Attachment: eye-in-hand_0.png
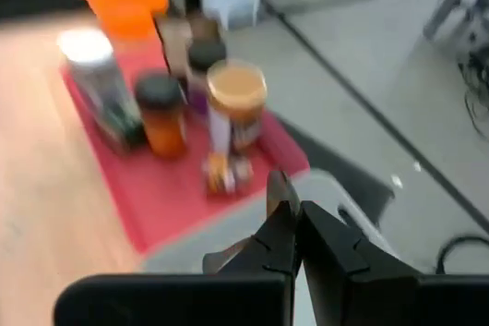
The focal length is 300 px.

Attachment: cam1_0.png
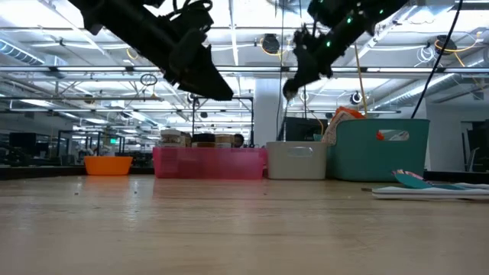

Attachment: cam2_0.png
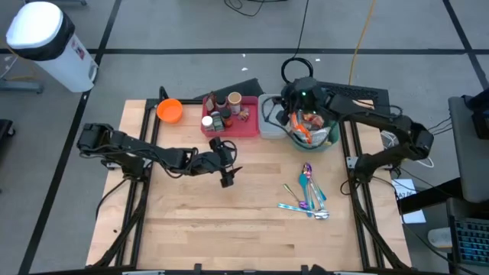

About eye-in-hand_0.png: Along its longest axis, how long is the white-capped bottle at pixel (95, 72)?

130 millimeters

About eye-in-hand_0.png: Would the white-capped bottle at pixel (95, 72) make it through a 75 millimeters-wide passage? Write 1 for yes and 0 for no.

1

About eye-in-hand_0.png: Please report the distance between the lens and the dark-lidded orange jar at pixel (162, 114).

296 millimeters

